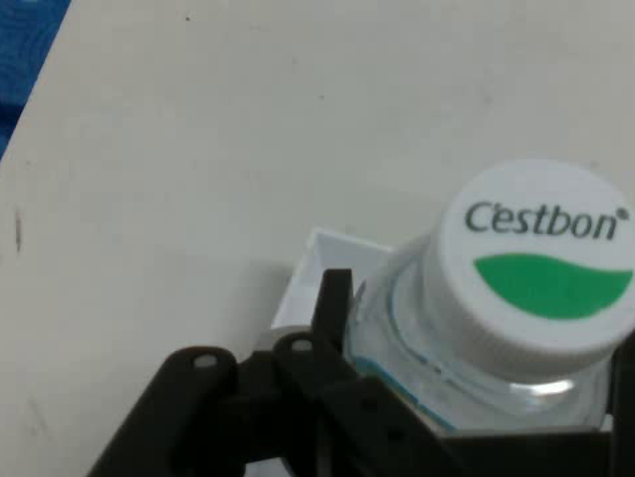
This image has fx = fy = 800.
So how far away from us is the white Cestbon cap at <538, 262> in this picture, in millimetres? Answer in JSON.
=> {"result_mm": 128}
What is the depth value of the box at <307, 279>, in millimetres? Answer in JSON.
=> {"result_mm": 415}
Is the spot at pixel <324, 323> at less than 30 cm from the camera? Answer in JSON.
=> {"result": true}
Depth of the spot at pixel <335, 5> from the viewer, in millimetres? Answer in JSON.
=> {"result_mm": 580}
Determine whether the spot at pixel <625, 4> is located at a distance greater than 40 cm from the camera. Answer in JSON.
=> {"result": true}
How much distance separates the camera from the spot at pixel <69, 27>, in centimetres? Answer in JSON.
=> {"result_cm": 58.8}
